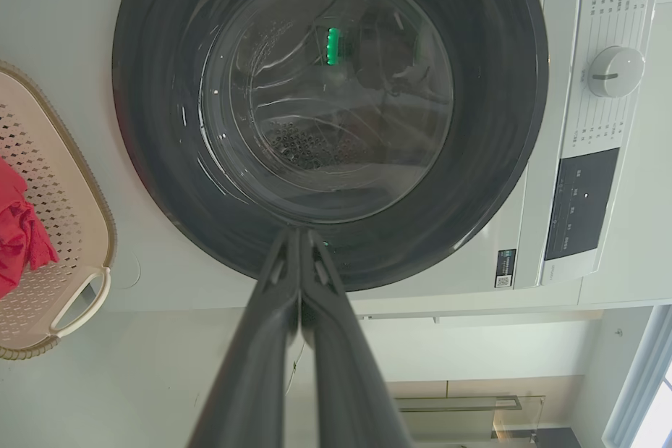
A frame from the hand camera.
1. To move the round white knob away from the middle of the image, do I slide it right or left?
right
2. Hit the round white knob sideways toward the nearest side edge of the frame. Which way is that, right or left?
right
